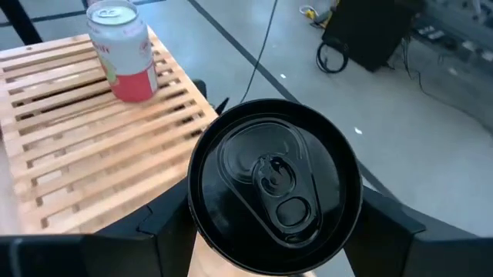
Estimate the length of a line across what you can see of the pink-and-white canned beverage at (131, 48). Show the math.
True size: about 6.3 cm
Edge pixels: (98, 56), (150, 44)
Size in pixels = sqrt((150 - 98)^2 + (56 - 44)^2) = 53 px
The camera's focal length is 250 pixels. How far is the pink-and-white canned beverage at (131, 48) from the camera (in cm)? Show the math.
Depth = focal length * true size / size in pixels = 250 * 6.3 / 53 = 29.7 cm
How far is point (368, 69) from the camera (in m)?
2.249
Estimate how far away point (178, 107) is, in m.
0.385
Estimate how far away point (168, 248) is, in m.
0.068
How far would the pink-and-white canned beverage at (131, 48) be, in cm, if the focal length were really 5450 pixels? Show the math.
Depth = focal length * true size / size in pixels = 5450 * 6.3 / 53 = 647.8 cm
